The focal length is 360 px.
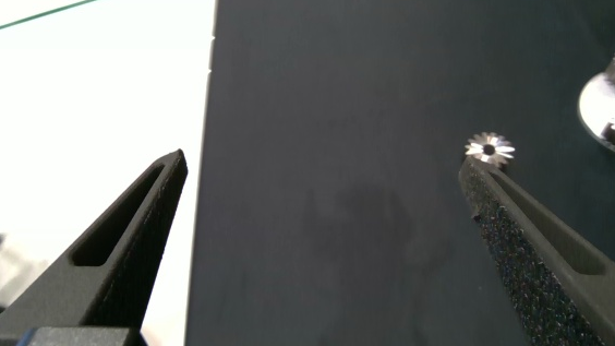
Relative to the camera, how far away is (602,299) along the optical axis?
73 mm

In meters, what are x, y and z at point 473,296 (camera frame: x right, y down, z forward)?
(0.179, 0.133, 0.386)

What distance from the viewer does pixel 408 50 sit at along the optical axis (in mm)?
564

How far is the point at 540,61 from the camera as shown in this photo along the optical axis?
505mm

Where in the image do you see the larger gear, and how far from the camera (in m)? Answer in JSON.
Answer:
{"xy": [490, 148], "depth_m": 0.438}

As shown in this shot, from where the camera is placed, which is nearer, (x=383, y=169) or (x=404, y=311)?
(x=404, y=311)

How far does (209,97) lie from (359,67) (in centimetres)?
25.7

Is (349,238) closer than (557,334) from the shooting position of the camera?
No

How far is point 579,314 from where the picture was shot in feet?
0.240

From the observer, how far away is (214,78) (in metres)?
0.628

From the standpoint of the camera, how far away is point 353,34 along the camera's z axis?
60.5cm

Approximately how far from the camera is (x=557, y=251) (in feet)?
0.301

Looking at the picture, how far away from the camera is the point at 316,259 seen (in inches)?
17.40

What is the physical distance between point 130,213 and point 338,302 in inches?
14.16

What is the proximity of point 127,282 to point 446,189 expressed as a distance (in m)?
0.428

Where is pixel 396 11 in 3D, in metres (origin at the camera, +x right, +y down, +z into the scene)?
(0.151, -0.275, 0.609)

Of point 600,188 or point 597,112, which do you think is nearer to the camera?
point 600,188

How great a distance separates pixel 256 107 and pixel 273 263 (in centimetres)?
25.9
